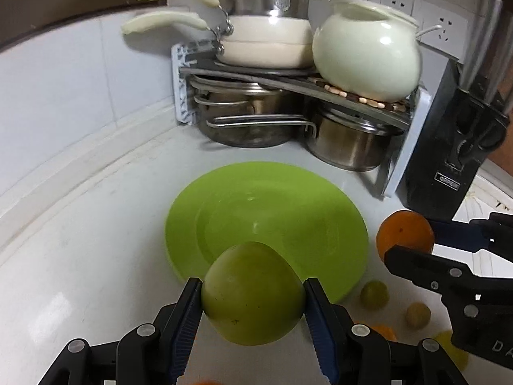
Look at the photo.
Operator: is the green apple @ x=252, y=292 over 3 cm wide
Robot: Yes
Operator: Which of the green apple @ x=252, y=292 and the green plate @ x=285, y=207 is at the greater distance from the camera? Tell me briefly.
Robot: The green plate.
